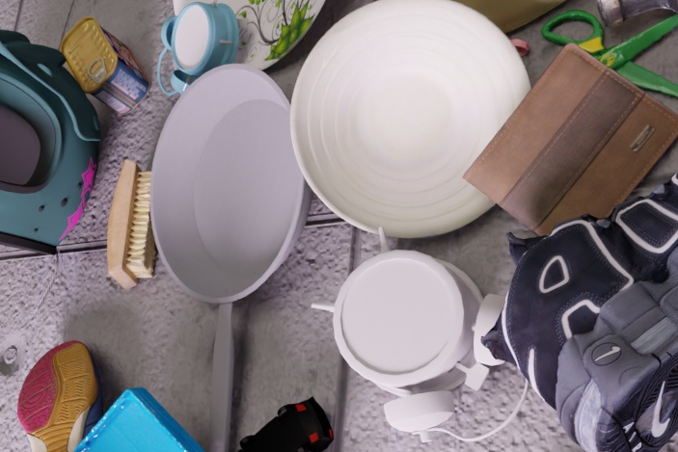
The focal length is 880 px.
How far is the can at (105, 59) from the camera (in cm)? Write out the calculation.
Edges: (67, 32), (139, 103)
True size parallel to the image plane ≈ 10.6 cm
Apparent size = √((139 - 67)² + (103 - 32)²) = 101 px
Distance from the camera = focal length · true size / apparent size = 880 · 10.6 / 101 = 92.4 cm
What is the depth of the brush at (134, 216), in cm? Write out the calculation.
Edges: (130, 159), (130, 288)
True size parallel to the image plane ≈ 12.3 cm
Apparent size = 288 - 159 = 129 px
Distance from the camera = focal length · true size / apparent size = 880 · 12.3 / 129 = 83.9 cm
